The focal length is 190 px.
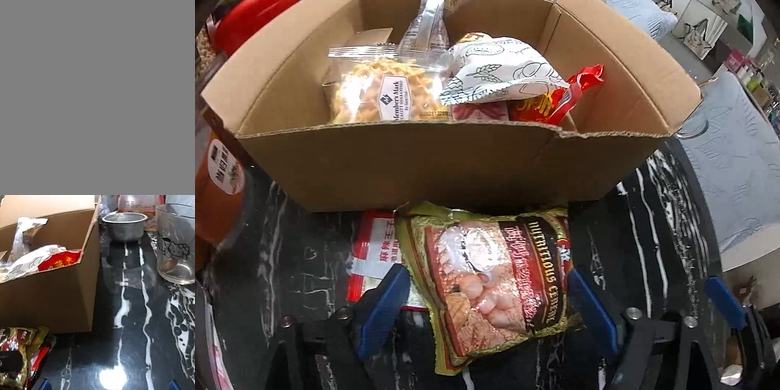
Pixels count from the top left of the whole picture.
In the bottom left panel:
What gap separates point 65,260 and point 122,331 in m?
0.11

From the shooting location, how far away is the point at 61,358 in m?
0.19

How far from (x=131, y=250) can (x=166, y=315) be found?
0.641 feet

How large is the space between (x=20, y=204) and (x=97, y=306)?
317 millimetres

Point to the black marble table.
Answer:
(144, 333)

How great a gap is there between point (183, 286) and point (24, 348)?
0.23 meters

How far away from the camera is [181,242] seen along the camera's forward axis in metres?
0.23

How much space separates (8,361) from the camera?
0.14 meters

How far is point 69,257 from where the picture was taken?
9.35 inches

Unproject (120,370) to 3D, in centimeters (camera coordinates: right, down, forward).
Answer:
(2.2, 7.5, 17.1)

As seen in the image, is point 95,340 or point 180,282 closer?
point 95,340

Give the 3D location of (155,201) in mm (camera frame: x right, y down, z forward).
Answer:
(137, -233, 420)

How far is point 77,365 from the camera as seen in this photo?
18.2 centimetres

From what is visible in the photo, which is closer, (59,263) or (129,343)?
(129,343)

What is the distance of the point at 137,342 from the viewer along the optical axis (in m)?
0.20

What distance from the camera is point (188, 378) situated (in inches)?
5.99

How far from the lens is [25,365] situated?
0.17 m

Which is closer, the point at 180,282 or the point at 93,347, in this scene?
the point at 93,347
